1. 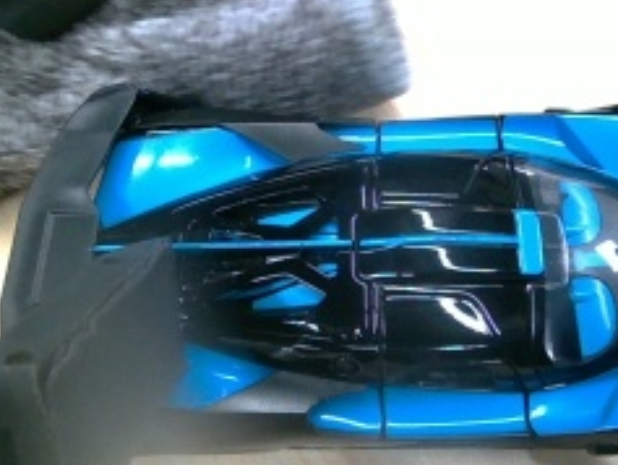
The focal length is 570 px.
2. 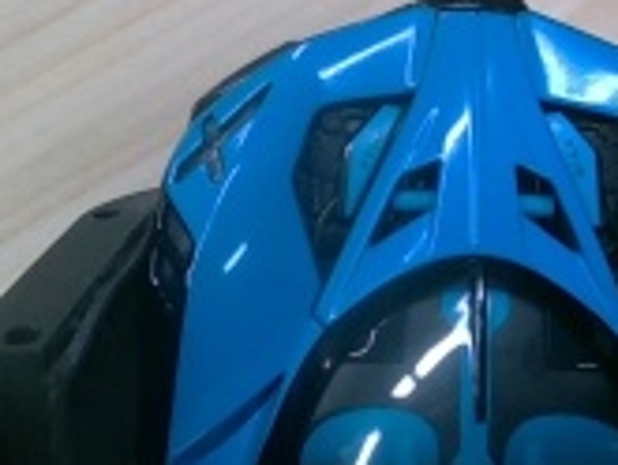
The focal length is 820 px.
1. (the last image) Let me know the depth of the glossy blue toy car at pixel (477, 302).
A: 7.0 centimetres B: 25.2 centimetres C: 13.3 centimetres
A
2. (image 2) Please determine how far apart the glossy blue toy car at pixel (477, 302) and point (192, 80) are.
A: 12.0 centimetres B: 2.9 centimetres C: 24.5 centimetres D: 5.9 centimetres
A
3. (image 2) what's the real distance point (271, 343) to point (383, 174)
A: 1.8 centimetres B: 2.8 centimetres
A
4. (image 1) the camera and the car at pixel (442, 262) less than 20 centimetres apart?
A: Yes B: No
A
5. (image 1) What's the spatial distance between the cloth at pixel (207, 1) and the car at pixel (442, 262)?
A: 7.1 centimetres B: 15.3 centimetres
A
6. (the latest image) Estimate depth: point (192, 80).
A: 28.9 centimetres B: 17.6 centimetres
B
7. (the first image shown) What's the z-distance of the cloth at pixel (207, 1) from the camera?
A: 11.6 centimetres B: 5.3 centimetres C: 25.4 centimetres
A
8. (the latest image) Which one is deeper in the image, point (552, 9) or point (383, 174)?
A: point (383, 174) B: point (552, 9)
B
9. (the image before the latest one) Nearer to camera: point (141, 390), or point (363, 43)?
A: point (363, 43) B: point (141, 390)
B
